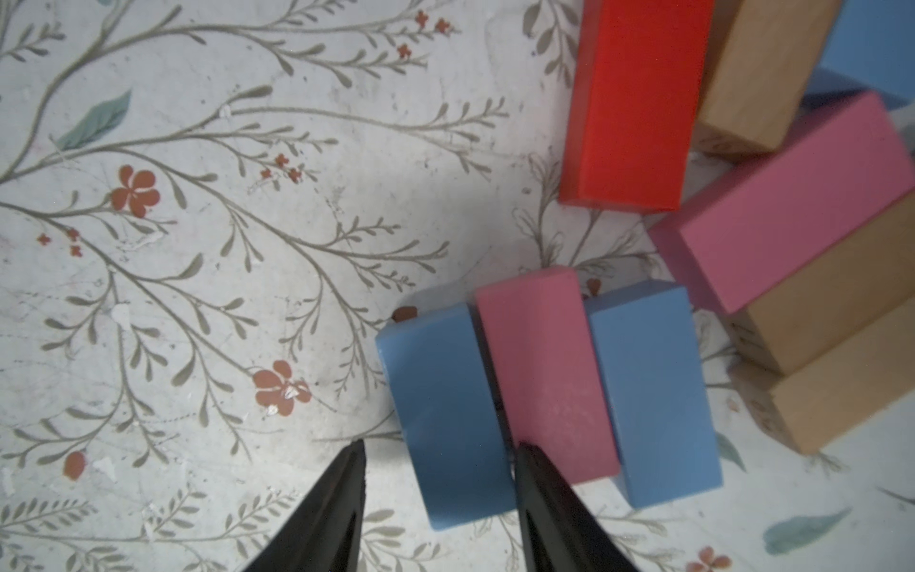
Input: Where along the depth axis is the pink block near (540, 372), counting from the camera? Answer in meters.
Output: 0.094 meters
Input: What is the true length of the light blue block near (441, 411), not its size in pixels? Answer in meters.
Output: 0.062 meters
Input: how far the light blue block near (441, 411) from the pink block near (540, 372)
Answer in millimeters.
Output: 31 millimeters
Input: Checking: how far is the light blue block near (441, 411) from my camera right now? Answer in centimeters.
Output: 9.6 centimeters
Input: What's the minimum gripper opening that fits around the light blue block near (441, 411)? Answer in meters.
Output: 0.030 meters
